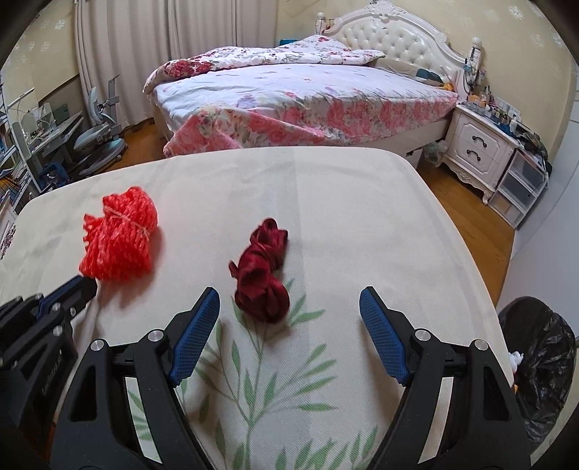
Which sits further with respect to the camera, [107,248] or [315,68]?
[315,68]

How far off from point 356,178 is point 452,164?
1.601m

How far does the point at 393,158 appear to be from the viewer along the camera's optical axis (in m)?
0.242

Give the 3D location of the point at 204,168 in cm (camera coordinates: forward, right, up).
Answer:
(22.4, -9.5, 7.1)

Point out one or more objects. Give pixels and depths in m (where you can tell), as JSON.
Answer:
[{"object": "dark red crumpled ribbon", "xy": [262, 282], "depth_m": 0.105}, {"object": "black bag", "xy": [539, 361]}, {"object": "cream tablecloth", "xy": [343, 217], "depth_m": 0.176}]

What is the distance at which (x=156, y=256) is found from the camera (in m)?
0.149

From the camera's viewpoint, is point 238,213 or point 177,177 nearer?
point 238,213

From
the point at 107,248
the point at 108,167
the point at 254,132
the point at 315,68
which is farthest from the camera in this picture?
the point at 108,167

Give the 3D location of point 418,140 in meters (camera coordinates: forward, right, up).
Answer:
(1.016, 0.709, 0.517)

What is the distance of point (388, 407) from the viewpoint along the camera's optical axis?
8.5cm

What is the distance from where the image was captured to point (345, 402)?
9.0cm

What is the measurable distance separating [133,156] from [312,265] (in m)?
2.064

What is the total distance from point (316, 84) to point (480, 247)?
1.183 meters

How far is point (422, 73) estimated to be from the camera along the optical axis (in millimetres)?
1069

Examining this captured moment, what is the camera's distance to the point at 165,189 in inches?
7.98

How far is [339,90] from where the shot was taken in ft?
1.846

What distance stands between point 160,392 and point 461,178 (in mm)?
1824

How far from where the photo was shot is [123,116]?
5.557ft
